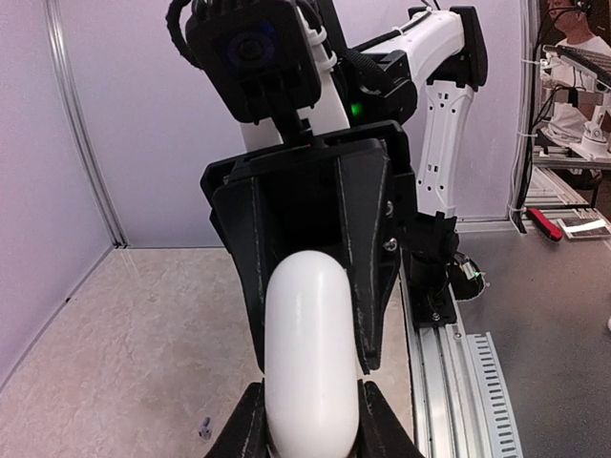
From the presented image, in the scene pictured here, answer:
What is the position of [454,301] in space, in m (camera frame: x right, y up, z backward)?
(0.243, -0.119, -0.509)

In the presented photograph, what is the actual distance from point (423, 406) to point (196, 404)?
301 millimetres

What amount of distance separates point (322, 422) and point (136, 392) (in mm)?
481

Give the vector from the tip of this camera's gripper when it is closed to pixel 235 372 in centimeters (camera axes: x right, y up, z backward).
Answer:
(-10.4, -15.5, -35.6)

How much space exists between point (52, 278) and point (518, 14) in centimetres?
113.5

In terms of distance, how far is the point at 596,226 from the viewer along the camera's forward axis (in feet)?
1.959

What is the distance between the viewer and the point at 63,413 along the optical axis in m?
0.377

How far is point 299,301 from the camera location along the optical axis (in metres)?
0.085

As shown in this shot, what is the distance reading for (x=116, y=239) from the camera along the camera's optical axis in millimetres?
853

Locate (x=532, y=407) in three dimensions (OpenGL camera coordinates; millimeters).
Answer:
(288, -227, -320)

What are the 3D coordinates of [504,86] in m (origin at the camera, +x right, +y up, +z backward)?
(0.393, 0.285, -0.548)

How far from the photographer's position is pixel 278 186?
0.145m

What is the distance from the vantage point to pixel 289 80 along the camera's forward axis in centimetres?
10.9

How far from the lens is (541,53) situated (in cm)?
47.6

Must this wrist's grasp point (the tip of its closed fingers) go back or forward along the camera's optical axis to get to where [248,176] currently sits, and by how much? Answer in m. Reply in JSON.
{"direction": "forward", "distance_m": 0.047}

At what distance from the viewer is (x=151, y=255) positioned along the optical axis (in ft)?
2.452

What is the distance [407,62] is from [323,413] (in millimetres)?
269

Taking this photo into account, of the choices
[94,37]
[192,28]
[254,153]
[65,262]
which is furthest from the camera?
[65,262]

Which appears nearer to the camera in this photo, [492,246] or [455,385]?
[455,385]

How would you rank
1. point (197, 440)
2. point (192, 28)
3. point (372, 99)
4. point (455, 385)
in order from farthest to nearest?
point (455, 385), point (197, 440), point (372, 99), point (192, 28)

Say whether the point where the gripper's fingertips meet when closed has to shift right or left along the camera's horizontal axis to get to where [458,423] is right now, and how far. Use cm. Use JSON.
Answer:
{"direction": "right", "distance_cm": 18.2}

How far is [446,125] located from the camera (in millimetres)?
420

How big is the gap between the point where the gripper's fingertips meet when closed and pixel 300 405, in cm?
2.7

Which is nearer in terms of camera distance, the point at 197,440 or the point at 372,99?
the point at 372,99

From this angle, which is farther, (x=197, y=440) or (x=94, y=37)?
(x=94, y=37)

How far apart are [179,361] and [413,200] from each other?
457 mm

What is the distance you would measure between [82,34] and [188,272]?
623mm
